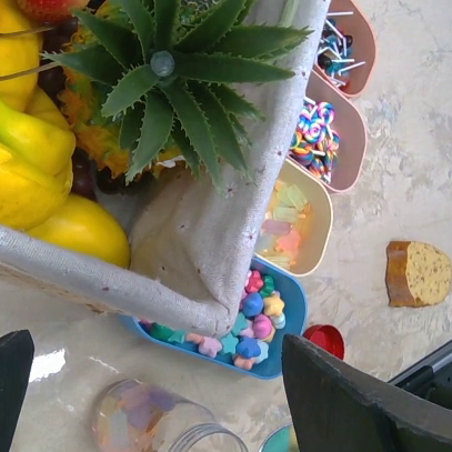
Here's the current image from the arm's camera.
Operator: Moving the red lid away from the photo's centre by pushing: which side is the pusher on, right or left?
1. right 2. left
Robot: 2
Operator: Viewed in portrait after an anticlockwise quarter-turn, does the red lid lie toward the top or bottom?
1. top 2. bottom
Robot: 1
